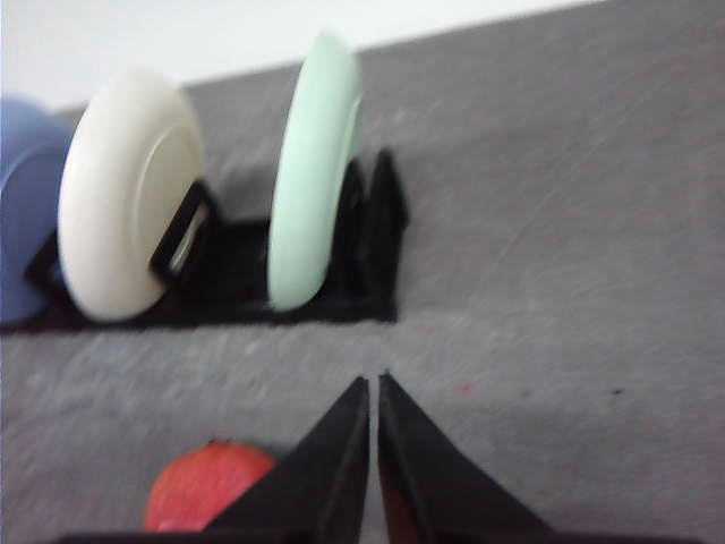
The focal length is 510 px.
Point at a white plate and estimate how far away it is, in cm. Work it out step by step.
Pixel: (134, 161)
Opposite edges: (86, 313), (162, 80)
Span in the image = sqrt((162 - 86)^2 + (313 - 80)^2) = 245 px
Real span ≈ 17.4 cm
Distance = focal length * real span / span in the image = 510 * 17.4 / 245 = 36.2 cm
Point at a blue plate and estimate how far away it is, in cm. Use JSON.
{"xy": [34, 142], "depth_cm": 40.6}
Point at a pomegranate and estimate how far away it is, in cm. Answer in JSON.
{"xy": [202, 481], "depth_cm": 26.3}
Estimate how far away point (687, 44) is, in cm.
51.3
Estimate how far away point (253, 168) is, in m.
0.575
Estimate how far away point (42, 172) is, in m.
0.425
